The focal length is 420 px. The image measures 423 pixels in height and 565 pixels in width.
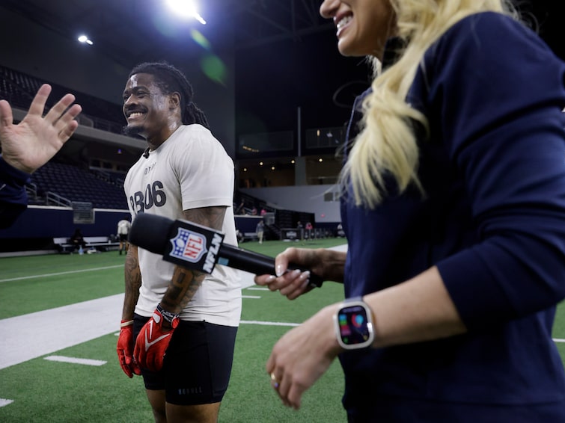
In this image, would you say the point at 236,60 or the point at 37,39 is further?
the point at 236,60

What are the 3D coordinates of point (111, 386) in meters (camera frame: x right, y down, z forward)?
(-1.36, 1.40, 3.36)

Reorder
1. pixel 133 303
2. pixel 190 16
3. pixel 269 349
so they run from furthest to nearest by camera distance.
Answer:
pixel 190 16 → pixel 269 349 → pixel 133 303

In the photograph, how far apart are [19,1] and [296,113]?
1900cm

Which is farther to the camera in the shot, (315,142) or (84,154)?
(315,142)

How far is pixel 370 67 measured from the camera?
62.1 inches

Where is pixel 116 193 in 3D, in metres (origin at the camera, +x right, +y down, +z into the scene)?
(-9.25, -0.98, 23.57)

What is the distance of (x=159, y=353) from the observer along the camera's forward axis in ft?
5.94

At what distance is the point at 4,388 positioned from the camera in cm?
324

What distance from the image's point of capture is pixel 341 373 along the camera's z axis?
3.62 meters

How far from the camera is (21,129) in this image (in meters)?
1.63

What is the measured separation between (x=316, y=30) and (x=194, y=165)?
27835mm

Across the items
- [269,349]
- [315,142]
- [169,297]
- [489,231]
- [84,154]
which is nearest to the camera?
[489,231]

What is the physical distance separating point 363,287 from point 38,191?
20.7 meters

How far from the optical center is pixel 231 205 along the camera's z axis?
207 centimetres

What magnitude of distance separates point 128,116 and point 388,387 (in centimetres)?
198

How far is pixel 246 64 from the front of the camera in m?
31.3

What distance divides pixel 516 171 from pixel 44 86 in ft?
5.41

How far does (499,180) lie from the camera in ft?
2.17

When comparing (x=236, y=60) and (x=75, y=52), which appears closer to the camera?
(x=75, y=52)

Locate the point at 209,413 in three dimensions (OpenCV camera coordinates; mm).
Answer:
(-326, 901, 1884)

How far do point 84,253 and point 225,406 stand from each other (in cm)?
1517

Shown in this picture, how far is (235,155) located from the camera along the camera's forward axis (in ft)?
118
